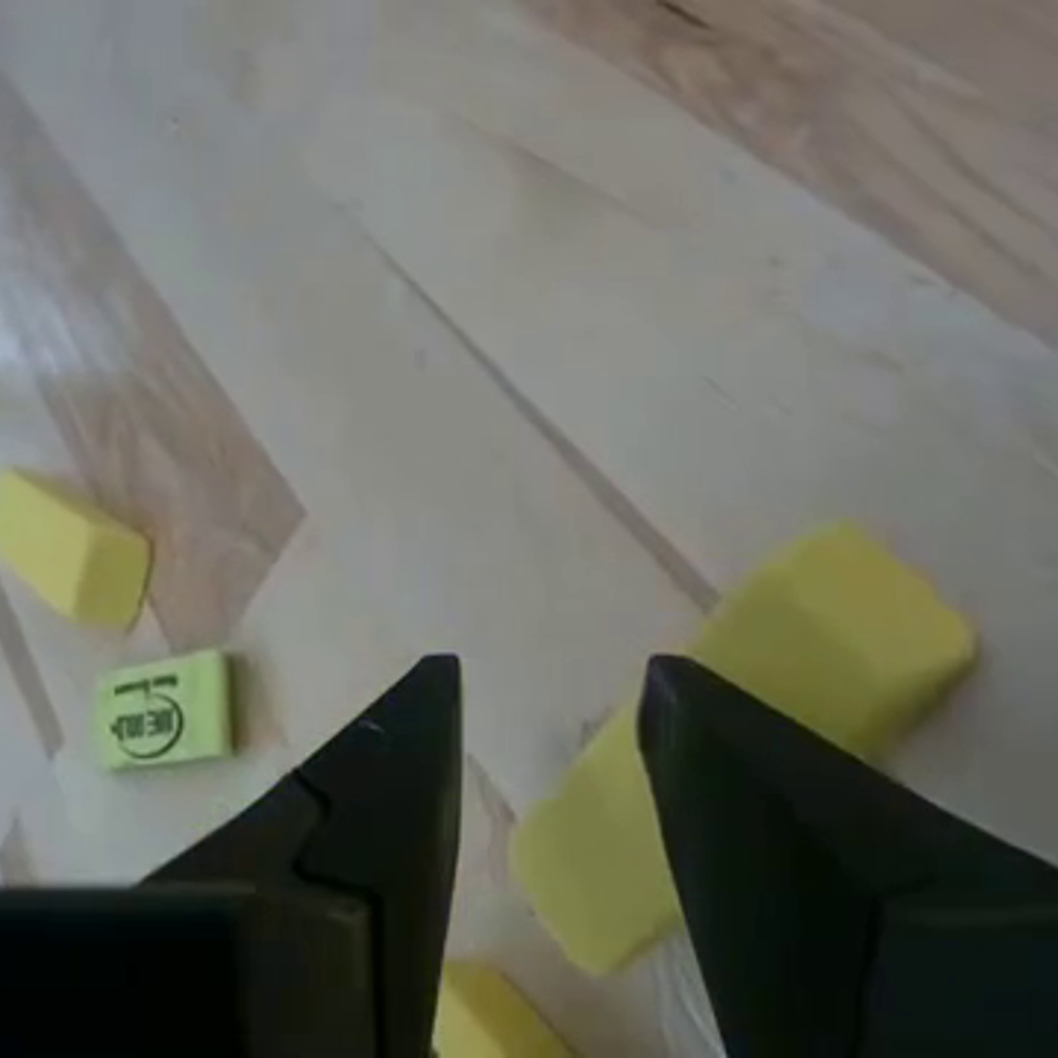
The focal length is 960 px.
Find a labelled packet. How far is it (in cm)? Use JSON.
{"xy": [163, 709], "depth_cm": 18.1}
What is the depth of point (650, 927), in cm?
11.1
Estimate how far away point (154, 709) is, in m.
0.183
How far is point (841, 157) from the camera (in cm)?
11.3
